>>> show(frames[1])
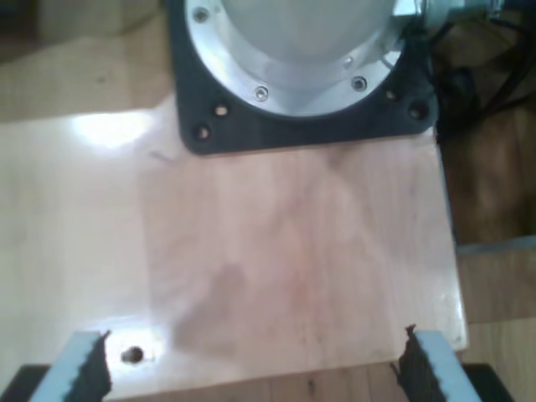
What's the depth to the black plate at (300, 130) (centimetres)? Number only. 27.2
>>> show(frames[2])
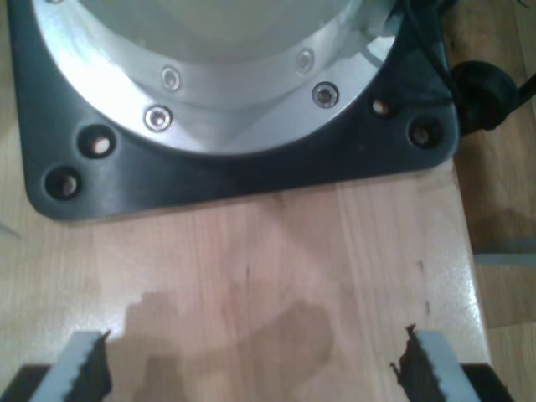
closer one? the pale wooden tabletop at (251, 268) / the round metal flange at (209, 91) round metal flange
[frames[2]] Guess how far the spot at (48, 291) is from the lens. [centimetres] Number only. 17.2
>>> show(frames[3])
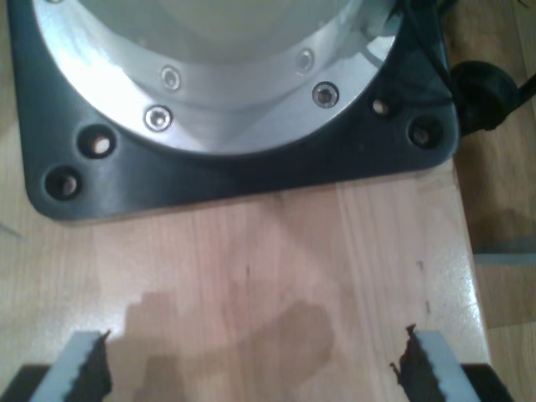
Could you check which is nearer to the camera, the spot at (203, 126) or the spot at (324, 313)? spot at (203, 126)
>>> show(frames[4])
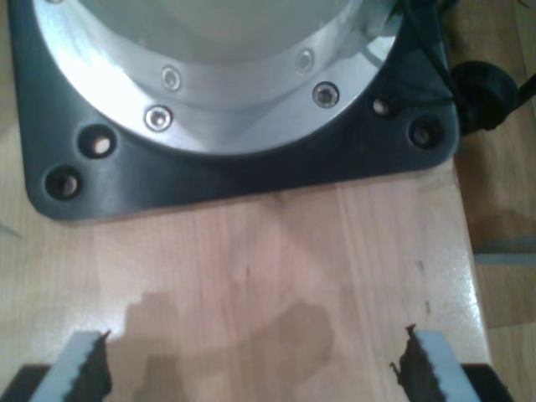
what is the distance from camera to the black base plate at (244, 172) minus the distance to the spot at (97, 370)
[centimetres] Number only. 4.0
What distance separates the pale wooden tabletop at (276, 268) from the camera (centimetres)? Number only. 17.6
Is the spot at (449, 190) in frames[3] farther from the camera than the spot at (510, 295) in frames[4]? no
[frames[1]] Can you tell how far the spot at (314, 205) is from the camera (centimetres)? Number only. 28.8
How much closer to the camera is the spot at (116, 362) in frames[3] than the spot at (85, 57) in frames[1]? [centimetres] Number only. 12.0
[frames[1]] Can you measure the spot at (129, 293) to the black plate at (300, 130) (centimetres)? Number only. 12.7
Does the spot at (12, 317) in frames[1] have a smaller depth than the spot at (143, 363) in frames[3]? no
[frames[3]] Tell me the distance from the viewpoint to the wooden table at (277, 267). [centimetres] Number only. 17.6
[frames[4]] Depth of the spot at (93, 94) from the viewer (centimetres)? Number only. 15.9
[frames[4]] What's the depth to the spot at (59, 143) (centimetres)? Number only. 17.1
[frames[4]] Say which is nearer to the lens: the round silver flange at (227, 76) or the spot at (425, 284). round silver flange at (227, 76)
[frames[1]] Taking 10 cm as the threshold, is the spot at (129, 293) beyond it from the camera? yes
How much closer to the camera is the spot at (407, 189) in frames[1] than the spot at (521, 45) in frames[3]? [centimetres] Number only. 68.2
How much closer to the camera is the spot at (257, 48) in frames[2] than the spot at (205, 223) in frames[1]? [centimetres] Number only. 18.8
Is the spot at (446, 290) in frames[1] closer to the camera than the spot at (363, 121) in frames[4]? no
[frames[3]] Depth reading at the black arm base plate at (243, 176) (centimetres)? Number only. 16.0
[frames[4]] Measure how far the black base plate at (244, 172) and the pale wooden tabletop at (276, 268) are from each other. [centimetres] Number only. 3.8
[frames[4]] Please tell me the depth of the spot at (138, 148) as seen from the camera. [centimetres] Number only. 16.0
